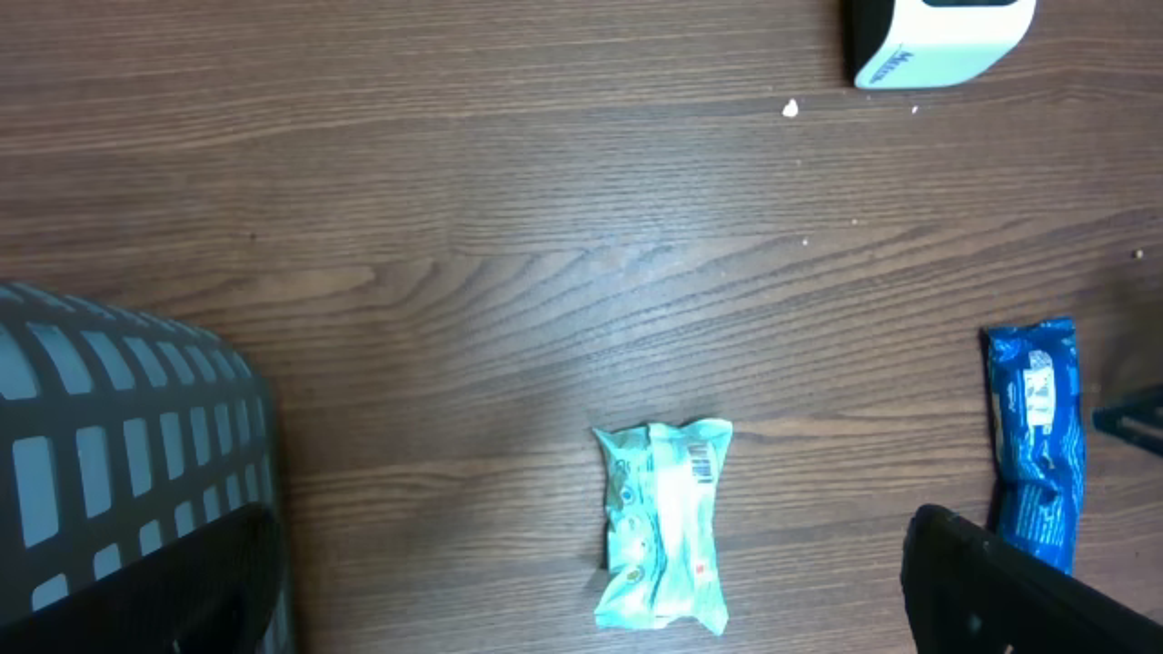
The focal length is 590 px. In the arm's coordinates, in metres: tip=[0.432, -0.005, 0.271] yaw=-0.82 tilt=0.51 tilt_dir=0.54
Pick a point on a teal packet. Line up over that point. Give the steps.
Teal packet: pixel (664, 460)
Spot straight below the gripper: (530, 398)
Gap right in the image: about 0.078 m
Gap up in the image: about -0.035 m
Image right, in the arm's axes = (cos(yaw), sin(yaw)) = (cos(-0.82), sin(-0.82)) = (0.682, -0.731)
Image up, in the arm's axes = (-sin(yaw), cos(yaw)) = (0.731, 0.682)
Move = gap right * image right + gap up * image up = 0.078 * (0.682, -0.731) + (-0.035) * (0.731, 0.682) = (0.028, -0.081) m
Goal = tip + move = (0.432, -0.005) + (0.028, -0.081) = (0.460, -0.086) m
Distance to move = sqrt(0.028^2 + (-0.081)^2) = 0.086 m
Lined up already (within 0.02 m)? 0.086 >= 0.02, so no
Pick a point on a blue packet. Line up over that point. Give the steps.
Blue packet: pixel (1036, 384)
Spot straight below the gripper: (530, 398)
Gap right in the image: about 0.326 m
Gap up in the image: about 0.011 m
Image right, in the arm's axes = (cos(yaw), sin(yaw)) = (cos(-0.82), sin(-0.82)) = (0.682, -0.731)
Image up, in the arm's axes = (-sin(yaw), cos(yaw)) = (0.731, 0.682)
Move = gap right * image right + gap up * image up = 0.326 * (0.682, -0.731) + 0.011 * (0.731, 0.682) = (0.230, -0.231) m
Goal = tip + move = (0.432, -0.005) + (0.230, -0.231) = (0.662, -0.236) m
Distance to move = sqrt(0.230^2 + (-0.231)^2) = 0.326 m
Lined up already (within 0.02 m)? 0.326 >= 0.02, so no
